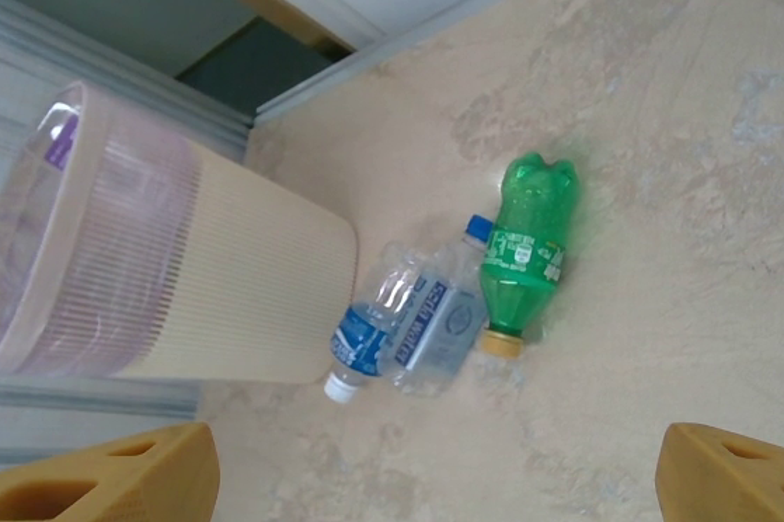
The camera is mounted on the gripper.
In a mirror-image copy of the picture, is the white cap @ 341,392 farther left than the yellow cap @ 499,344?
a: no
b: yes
a
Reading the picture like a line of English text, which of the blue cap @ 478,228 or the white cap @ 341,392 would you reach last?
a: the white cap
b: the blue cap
b
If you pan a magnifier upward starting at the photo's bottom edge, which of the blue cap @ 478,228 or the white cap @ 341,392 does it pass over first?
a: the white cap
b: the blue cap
a
